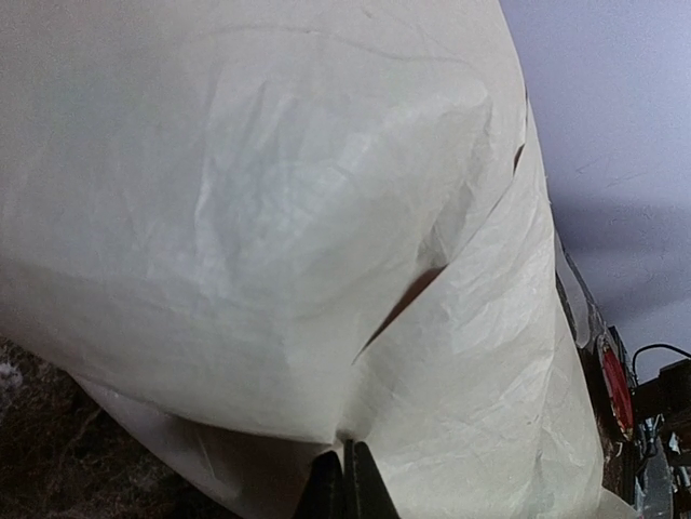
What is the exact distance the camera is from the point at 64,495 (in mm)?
69

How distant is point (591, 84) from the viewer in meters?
0.518

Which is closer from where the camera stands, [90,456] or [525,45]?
[90,456]

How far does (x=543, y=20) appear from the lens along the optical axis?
0.520 meters

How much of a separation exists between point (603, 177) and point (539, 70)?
0.236 metres

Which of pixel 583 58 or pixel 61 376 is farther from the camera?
pixel 583 58

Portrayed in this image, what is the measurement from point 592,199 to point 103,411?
77.3 centimetres

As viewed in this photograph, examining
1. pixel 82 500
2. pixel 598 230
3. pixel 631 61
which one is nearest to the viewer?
pixel 82 500

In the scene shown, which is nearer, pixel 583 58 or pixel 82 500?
pixel 82 500

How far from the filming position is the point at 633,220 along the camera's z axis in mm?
553

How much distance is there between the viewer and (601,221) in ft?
1.945

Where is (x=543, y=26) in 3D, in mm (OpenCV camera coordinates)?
(391, -440, 524)

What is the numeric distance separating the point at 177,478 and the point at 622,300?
0.825 meters

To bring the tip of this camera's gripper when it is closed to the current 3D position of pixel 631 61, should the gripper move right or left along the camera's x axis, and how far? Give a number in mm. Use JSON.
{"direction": "right", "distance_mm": 534}

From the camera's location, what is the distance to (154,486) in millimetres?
88

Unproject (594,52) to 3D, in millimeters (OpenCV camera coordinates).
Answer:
(475, -382, 490)

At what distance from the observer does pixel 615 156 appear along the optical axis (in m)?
0.537

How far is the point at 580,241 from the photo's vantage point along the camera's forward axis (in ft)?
2.067

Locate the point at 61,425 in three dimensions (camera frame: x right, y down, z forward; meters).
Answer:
(-0.079, 0.047, 0.079)

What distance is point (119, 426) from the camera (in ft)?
0.297

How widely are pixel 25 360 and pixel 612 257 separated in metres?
0.829

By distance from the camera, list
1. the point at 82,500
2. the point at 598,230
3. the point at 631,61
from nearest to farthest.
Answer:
the point at 82,500 < the point at 631,61 < the point at 598,230

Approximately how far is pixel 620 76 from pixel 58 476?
82.4 cm

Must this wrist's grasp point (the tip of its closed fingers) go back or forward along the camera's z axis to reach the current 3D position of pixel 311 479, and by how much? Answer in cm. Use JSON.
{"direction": "back", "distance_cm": 2.0}

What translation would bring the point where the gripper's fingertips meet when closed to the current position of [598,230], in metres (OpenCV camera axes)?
(0.515, -0.113, 0.510)

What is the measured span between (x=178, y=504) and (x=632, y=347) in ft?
2.905

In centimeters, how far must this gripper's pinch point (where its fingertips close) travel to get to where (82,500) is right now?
7.8
